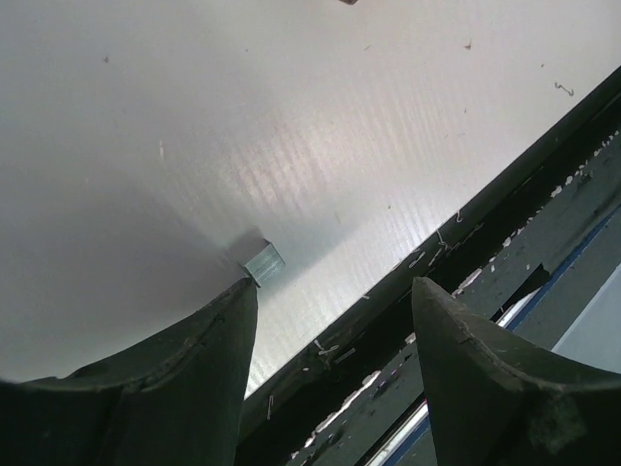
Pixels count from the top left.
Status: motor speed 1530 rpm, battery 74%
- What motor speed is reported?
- 1530 rpm
- How far is point (559, 303) from me, looking through this camera (inches)?
- 11.3 inches
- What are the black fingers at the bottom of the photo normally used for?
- They are normally used for grasping and holding objects.
- Kindly provide the distance between the desk at (112, 143) and point (527, 137). Measure in inches.
- 7.9 inches
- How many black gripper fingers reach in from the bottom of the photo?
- Two black gripper fingers are visible.
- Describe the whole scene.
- A small grey block sits on a pale, slightly shiny surface, with two black gripper fingers nearby. Bits of debris are scattered about, and a dark strip runs diagonally along the edge of the surface. Beyond it, at the lower right, there are dark areas and a blue and white stripe.
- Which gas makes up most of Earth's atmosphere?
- Nitrogen
- distance from camera to the desk at (112, 143) (inches)?
- 4.7 inches
